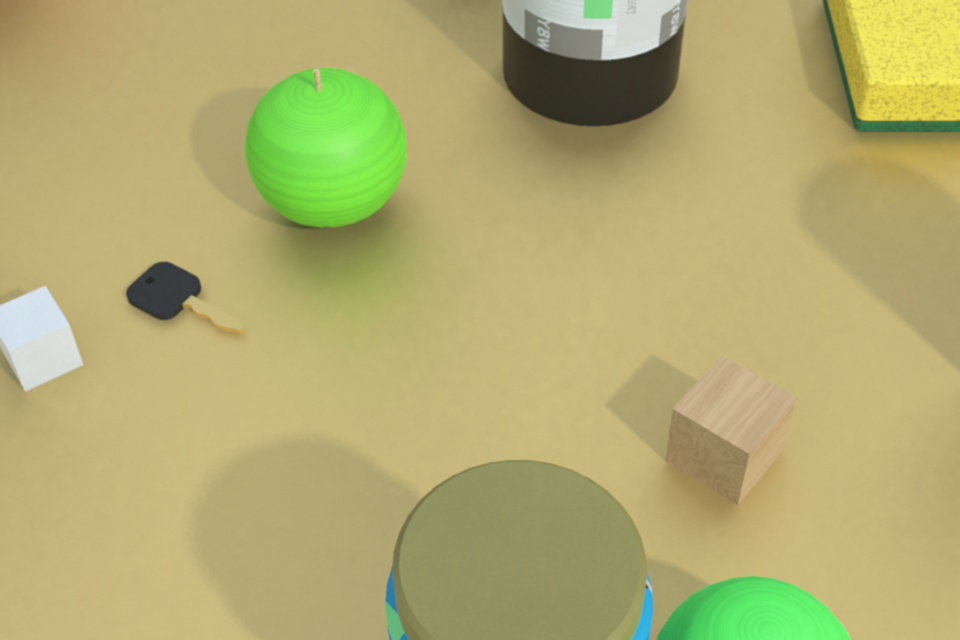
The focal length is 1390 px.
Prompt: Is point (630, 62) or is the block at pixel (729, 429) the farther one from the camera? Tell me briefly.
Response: Probably point (630, 62).

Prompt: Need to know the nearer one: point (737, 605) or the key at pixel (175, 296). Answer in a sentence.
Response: I'd say point (737, 605).

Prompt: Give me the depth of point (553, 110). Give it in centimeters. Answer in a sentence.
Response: I'd say 66.9 cm.

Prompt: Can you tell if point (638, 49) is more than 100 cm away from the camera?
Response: nope

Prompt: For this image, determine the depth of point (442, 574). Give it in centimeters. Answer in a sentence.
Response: It's 38.2 cm away.

